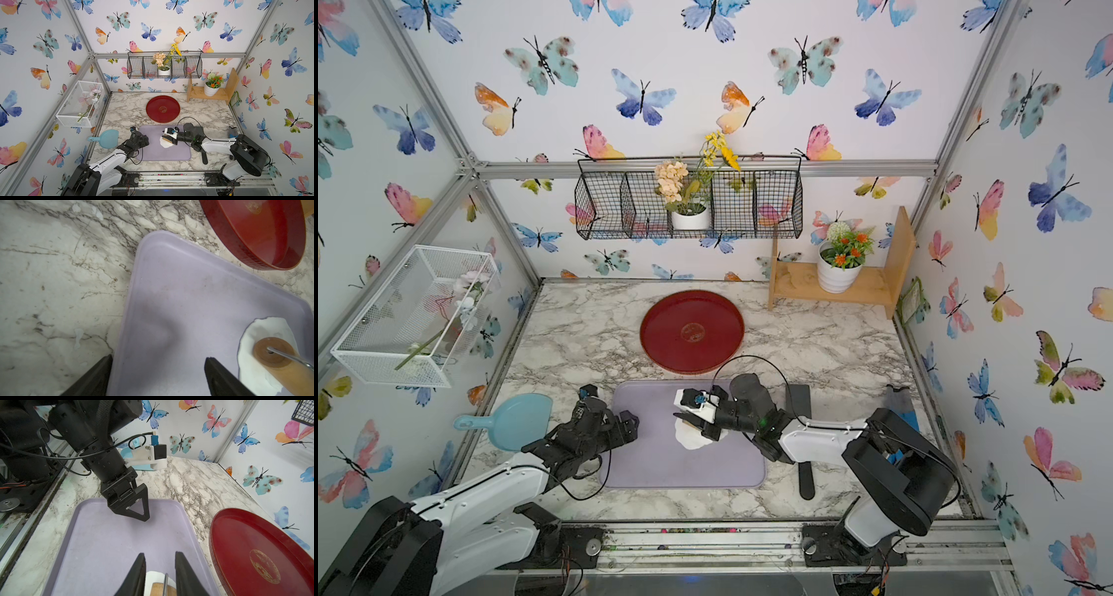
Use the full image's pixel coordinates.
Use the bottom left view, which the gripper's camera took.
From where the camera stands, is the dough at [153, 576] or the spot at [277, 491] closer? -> The dough at [153, 576] is nearer.
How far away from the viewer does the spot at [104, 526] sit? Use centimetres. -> Looks like 23.7cm.
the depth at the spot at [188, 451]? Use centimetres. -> Somewhere near 65.8cm.
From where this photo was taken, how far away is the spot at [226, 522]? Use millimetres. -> I'd say 336mm.
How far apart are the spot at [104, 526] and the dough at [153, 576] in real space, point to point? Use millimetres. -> Looks like 136mm.
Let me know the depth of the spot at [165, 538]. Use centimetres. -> Approximately 25.5cm.
